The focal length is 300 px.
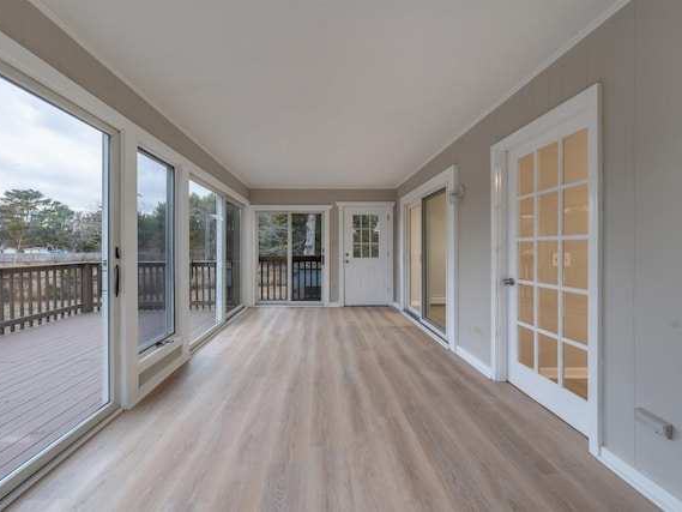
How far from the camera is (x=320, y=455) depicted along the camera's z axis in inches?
61.9

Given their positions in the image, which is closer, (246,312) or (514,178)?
(514,178)

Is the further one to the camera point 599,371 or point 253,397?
point 253,397

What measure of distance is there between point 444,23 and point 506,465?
231 cm

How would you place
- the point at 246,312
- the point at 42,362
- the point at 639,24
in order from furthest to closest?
the point at 246,312 → the point at 42,362 → the point at 639,24

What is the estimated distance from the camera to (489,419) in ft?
6.46

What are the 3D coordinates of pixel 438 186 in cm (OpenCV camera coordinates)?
(118, -86, 371)

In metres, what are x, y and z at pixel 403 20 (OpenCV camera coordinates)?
(0.32, -1.23, 1.57)

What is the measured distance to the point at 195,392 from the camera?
2.22 meters

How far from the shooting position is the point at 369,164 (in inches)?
167

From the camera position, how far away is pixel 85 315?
2146 millimetres

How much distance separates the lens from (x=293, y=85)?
84.1 inches

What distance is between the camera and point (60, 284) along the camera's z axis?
6.47 feet

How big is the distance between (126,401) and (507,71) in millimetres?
3432

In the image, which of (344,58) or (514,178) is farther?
(514,178)

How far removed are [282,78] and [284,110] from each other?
0.48 meters

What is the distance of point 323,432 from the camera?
5.81 ft

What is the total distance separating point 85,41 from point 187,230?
1.60 meters

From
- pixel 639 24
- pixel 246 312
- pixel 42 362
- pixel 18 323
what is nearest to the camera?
pixel 639 24

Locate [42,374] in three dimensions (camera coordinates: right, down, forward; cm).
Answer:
(-220, 87, 207)

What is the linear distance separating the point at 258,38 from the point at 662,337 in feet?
8.06

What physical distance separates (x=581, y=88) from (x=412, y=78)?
0.97 m

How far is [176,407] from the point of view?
2013mm
